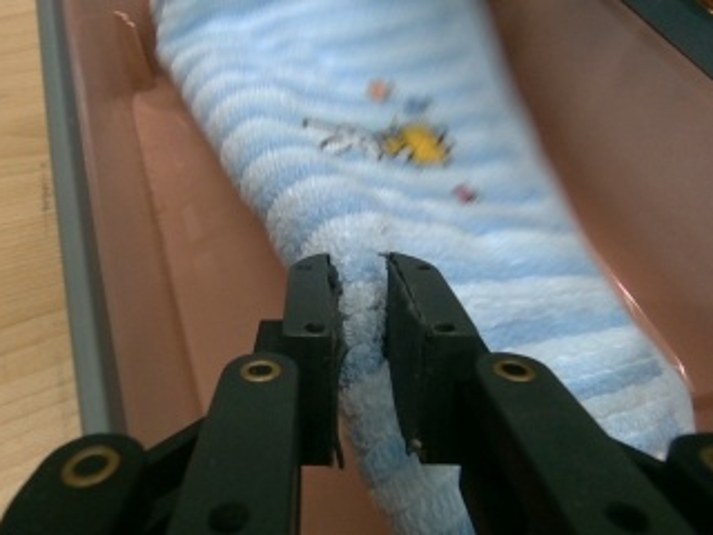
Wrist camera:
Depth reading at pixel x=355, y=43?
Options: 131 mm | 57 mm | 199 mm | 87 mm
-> 199 mm
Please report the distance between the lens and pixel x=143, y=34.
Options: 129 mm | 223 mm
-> 223 mm
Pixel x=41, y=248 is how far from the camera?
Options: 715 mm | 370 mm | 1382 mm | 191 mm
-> 191 mm
